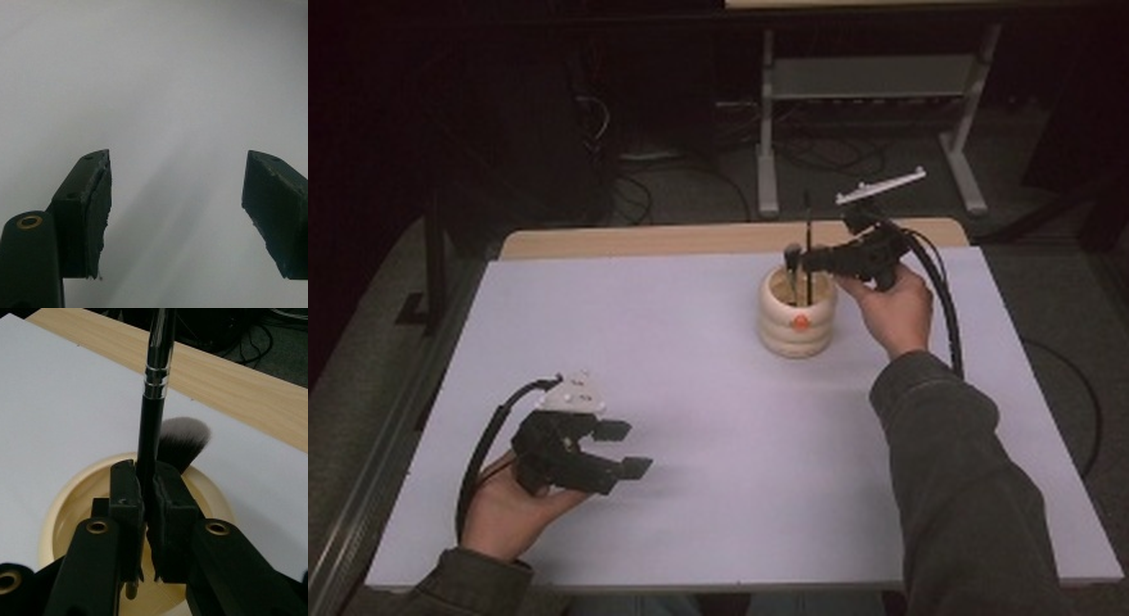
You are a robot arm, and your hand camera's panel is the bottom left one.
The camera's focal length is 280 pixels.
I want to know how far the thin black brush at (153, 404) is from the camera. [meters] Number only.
0.082

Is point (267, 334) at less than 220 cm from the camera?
Yes

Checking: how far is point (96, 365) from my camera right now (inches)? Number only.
14.4

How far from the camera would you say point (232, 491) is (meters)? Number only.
0.249

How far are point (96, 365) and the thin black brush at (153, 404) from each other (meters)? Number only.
0.314

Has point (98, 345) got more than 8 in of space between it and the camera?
Yes

